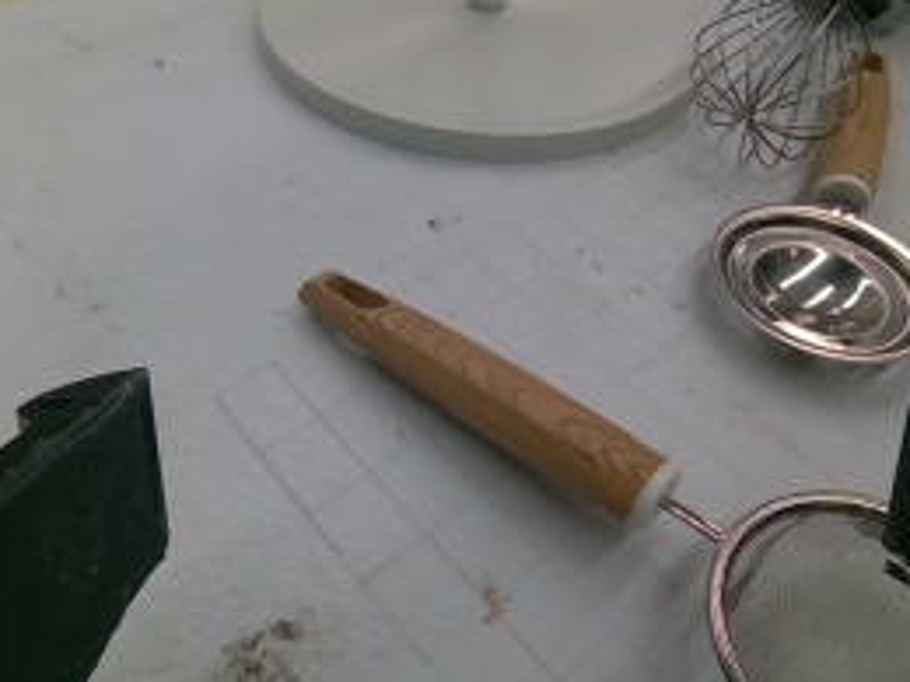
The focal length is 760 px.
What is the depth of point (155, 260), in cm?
25.2
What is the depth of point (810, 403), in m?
0.229
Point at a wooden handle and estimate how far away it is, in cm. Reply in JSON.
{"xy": [547, 431], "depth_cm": 19.0}
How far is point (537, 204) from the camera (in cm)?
27.9
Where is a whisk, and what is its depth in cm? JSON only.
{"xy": [785, 47], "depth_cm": 36.3}
